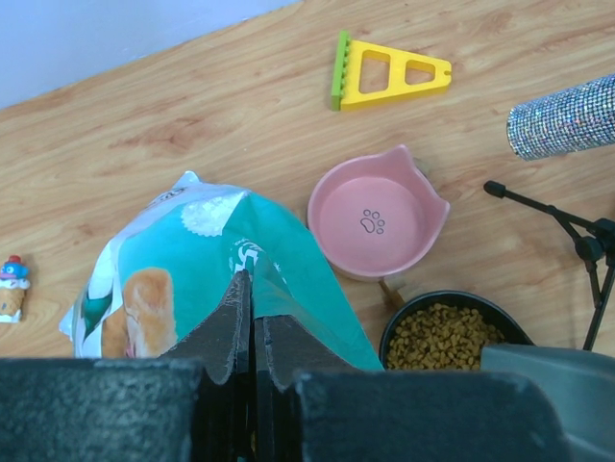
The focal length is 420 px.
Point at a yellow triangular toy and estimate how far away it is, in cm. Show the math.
Position in the image: (355, 50)
Edge pixels: (335, 70), (448, 86)
Size in the image = √((448 - 335)² + (86 - 70)²) = 114 px
Actual size ≈ 13.2 cm
Depth = focal length × actual size / size in the image = 420 × 13.2 / 114 = 48.6 cm
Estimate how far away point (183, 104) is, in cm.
55.7
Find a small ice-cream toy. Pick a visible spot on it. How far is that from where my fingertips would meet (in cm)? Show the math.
Where the fingertips would meet: at (252, 283), depth ≈ 14.9 cm
Small ice-cream toy: at (10, 284), depth ≈ 47.8 cm
Forward = object depth - fingertip depth = 47.8 - 14.9 = 32.9 cm
Right of the fingertips ≈ -28.4 cm
Down from the fingertips ≈ 4.0 cm
Distance = √(forward² + right² + down²) = √(32.9² + (-28.4)² + 4.0²) = 43.6 cm
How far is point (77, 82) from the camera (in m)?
0.605
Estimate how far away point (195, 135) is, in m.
0.537
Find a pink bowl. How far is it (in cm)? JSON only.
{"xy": [377, 209], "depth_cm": 43.7}
